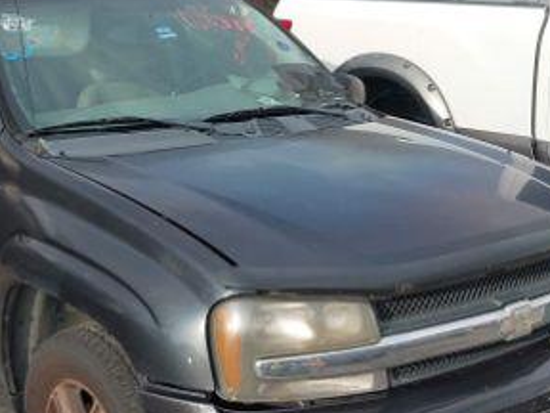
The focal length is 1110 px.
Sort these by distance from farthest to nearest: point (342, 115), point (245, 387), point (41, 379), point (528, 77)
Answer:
point (528, 77) > point (342, 115) > point (41, 379) > point (245, 387)

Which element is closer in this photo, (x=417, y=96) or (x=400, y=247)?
(x=400, y=247)

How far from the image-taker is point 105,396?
292 centimetres

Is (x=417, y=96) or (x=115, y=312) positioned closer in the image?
(x=115, y=312)

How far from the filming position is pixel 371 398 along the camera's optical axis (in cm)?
281

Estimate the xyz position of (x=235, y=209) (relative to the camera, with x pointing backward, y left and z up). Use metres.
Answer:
(-3.04, 0.11, -0.01)

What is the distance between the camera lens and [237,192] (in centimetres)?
315

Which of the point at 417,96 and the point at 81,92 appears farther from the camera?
the point at 417,96

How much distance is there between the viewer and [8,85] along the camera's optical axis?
12.0 ft

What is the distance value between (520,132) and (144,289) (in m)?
3.43

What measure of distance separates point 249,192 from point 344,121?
3.27 ft

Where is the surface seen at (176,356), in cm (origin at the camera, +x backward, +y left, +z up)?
(-274, 25, -37)

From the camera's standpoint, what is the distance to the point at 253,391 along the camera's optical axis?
8.87 feet

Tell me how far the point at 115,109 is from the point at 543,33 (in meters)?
2.77

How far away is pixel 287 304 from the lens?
2749mm

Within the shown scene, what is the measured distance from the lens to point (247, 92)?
4097mm

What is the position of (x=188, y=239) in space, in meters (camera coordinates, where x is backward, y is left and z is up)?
(-2.86, 0.23, -0.09)

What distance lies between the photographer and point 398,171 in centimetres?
348

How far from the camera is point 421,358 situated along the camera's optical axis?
2.86 meters

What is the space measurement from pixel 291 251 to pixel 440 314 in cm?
44

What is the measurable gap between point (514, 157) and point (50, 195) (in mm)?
1620

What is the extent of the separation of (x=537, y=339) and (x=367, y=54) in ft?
11.7

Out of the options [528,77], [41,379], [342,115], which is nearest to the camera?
[41,379]
